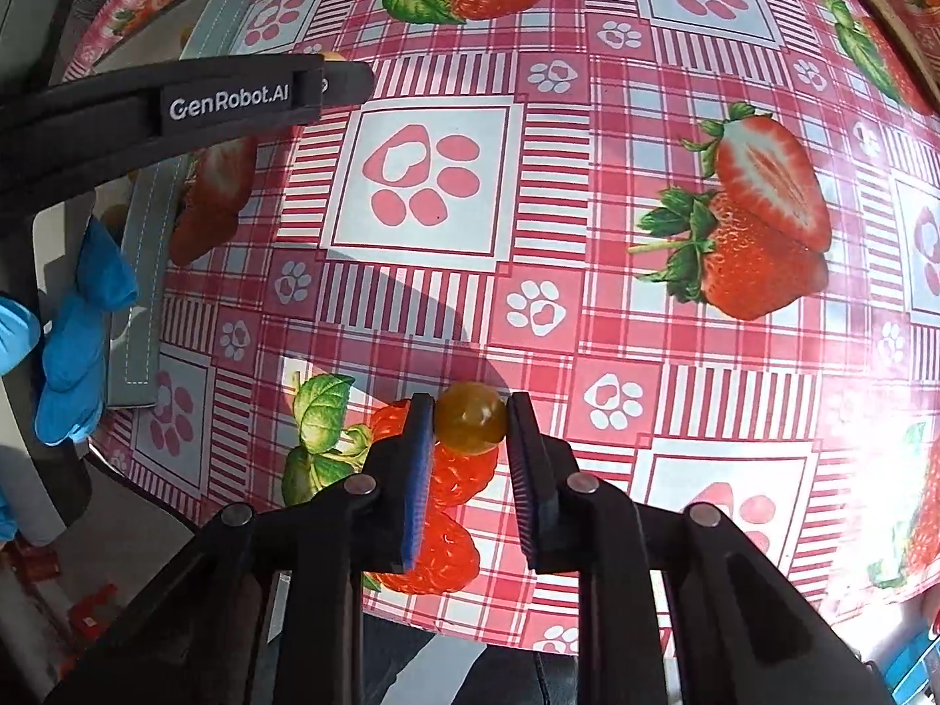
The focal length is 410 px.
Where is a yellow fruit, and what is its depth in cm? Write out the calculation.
Location: (469, 412)
Opposite edges: (470, 381), (470, 455)
Size in the image = 455 − 381 = 74 px
Actual size ≈ 2.2 cm
Distance from the camera = focal length × actual size / size in the image = 410 × 2.2 / 74 = 12.2 cm
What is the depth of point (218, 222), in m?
0.175
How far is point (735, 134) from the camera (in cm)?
12.5
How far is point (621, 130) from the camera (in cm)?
13.6
